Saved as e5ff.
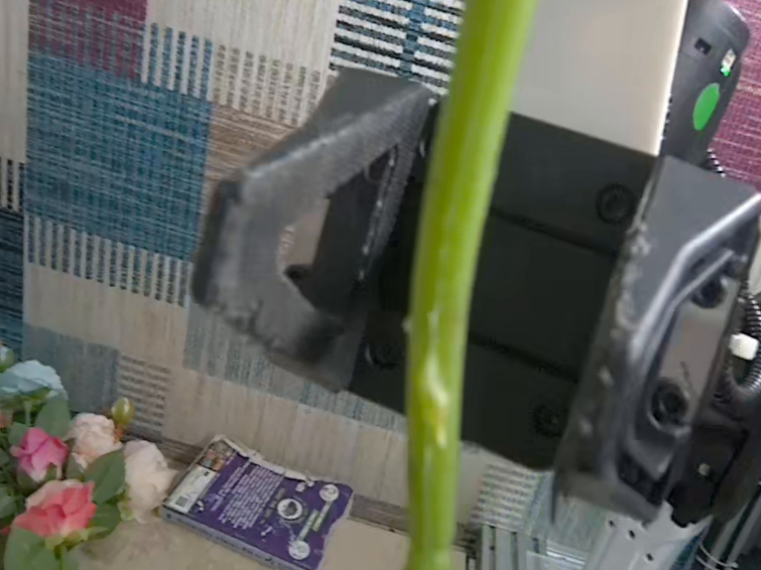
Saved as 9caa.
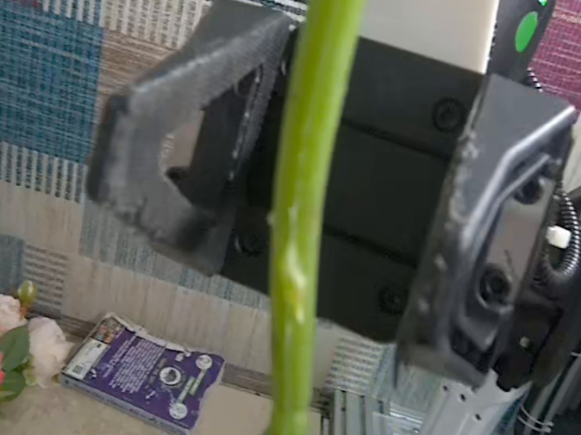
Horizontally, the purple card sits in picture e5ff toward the left.
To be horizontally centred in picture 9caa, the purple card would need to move right.
